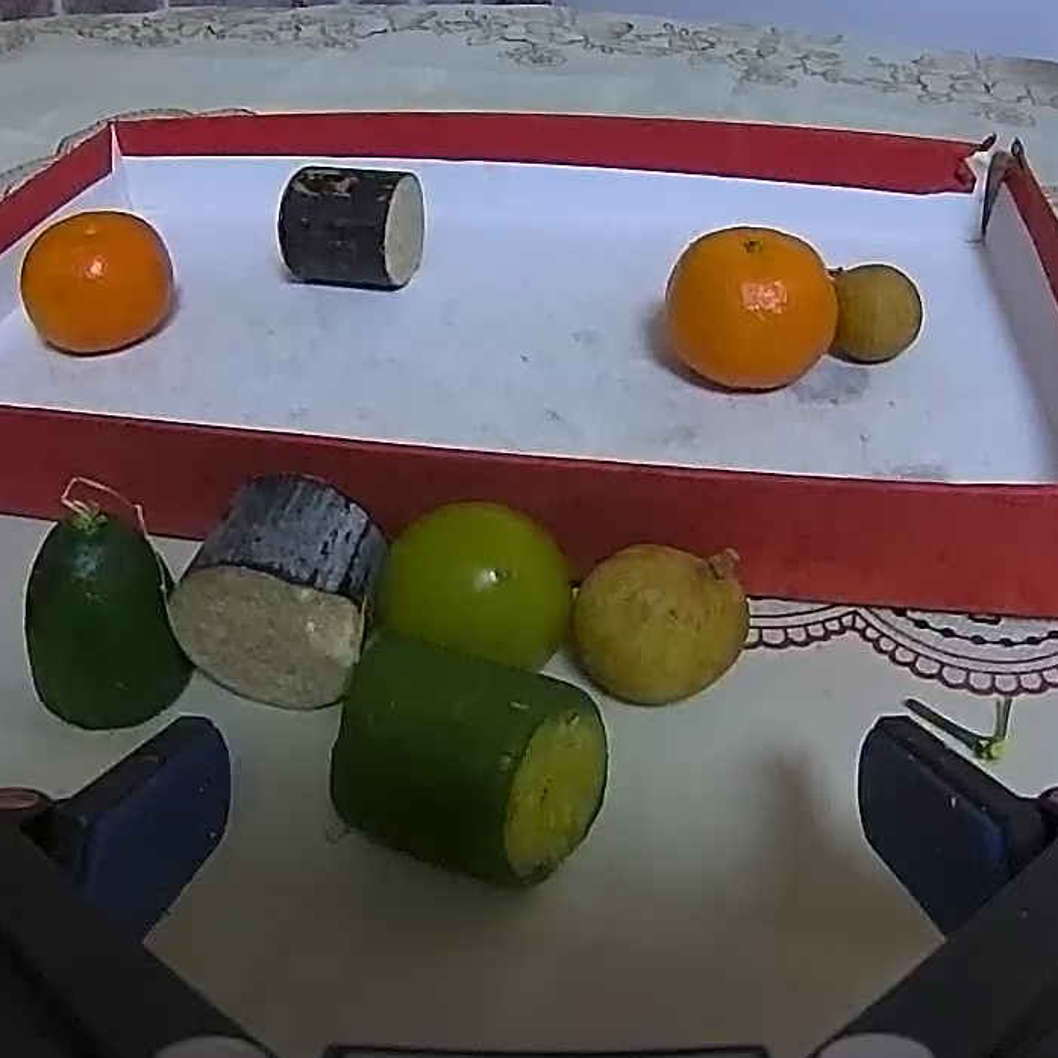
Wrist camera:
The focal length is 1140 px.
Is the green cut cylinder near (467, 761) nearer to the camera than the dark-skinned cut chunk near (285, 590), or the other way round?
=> Going with the green cut cylinder.
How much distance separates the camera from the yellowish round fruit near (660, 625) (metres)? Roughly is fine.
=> It's 0.19 m away.
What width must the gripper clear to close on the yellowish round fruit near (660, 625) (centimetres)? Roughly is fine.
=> Around 3 cm, I'd say.
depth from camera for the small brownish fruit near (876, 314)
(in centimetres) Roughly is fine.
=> About 28 cm.
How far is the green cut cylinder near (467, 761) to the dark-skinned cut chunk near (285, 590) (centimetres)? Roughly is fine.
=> It's about 5 cm.
